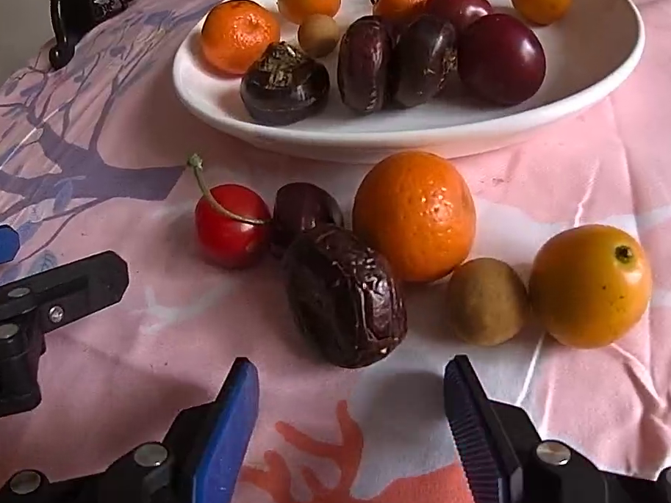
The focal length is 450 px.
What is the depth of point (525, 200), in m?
0.160
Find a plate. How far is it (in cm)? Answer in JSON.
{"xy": [594, 47], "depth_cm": 19.0}
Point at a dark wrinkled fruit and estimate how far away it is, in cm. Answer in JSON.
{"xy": [342, 288], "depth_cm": 11.7}
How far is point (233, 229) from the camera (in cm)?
15.3
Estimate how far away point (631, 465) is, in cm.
9.8
